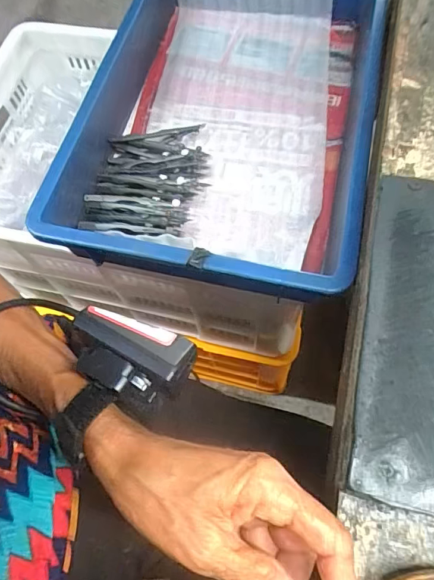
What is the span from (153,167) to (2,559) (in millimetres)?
359

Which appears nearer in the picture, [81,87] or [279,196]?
[279,196]

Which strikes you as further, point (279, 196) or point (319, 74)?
point (319, 74)

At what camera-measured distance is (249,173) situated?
465 mm

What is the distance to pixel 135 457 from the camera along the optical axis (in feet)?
0.676

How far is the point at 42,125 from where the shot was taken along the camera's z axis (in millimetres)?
604

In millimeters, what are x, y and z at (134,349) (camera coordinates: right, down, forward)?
(-46, 32, 234)

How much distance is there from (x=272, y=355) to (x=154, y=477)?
0.468 m

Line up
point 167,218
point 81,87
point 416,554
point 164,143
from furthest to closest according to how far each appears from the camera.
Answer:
1. point 81,87
2. point 164,143
3. point 167,218
4. point 416,554

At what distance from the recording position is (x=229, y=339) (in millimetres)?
650

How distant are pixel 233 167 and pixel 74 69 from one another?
342 mm

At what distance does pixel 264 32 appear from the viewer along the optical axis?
20.69 inches

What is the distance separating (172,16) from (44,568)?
1.998 ft

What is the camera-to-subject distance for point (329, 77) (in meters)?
0.503

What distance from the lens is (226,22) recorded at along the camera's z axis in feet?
1.751

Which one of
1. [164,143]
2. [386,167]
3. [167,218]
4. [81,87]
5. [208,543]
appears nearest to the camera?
[208,543]

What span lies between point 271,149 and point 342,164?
0.083 metres

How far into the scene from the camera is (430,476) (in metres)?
0.240

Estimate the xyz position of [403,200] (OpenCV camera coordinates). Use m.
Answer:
(0.131, -0.063, 0.300)

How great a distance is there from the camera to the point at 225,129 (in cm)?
48.7

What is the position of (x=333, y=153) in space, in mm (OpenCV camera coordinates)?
(126, -149, 461)

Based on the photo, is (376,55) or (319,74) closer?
(376,55)

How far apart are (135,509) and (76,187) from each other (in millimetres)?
328
